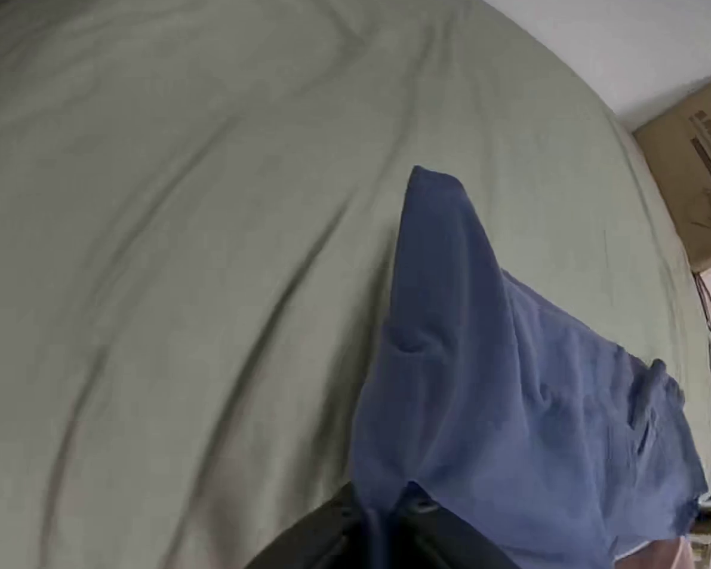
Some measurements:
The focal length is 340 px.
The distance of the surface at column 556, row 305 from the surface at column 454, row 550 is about 21 cm.
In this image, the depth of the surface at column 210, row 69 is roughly 18 cm.
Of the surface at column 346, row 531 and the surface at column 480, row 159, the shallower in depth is the surface at column 346, row 531.
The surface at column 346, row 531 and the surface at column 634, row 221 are 59 cm apart.
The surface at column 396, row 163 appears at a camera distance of 20 cm.
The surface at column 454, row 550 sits 6 cm from the camera.
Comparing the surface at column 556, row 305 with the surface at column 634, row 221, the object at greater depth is the surface at column 634, row 221.
